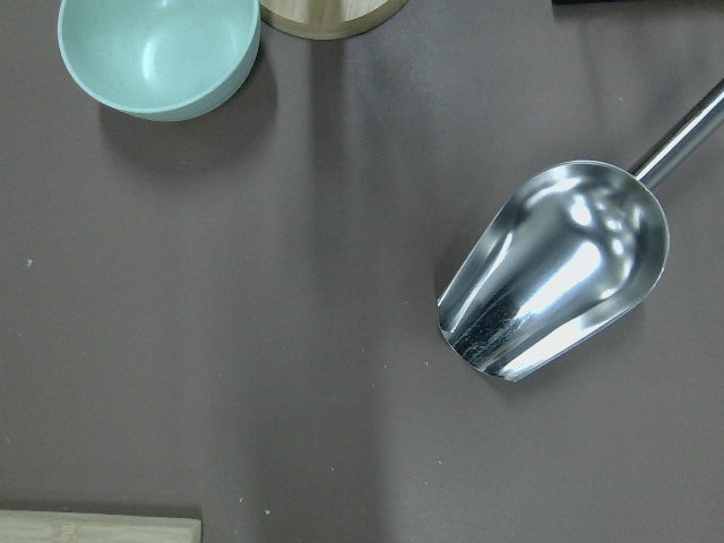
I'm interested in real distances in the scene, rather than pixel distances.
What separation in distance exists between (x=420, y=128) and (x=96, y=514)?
34.6 cm

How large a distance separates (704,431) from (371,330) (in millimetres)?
220

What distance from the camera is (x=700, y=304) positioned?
1.113 ft

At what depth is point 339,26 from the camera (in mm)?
380

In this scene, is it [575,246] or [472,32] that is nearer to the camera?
[575,246]

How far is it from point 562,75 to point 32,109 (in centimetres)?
39.5

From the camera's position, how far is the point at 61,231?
0.383 meters

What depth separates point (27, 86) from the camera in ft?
1.316

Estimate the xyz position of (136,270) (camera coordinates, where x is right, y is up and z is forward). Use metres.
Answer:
(-0.163, -0.001, 0.374)

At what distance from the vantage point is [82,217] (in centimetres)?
38.3

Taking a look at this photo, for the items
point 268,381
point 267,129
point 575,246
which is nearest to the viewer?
point 575,246

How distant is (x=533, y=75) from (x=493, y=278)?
0.153 meters

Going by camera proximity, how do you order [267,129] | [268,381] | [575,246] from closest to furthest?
[575,246] < [268,381] < [267,129]

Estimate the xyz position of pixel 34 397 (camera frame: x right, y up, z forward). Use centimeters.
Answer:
(-23.2, -9.0, 36.8)

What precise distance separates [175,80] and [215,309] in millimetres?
172

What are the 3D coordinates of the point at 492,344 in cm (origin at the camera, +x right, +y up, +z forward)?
(8.2, -4.8, 33.4)

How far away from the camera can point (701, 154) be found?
35.2cm

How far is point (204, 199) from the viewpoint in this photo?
377mm

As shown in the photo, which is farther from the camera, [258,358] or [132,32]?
[132,32]

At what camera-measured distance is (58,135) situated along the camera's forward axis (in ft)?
1.291

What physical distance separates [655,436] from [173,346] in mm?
323

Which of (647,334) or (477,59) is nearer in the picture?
(647,334)

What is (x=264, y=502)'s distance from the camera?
0.346 metres
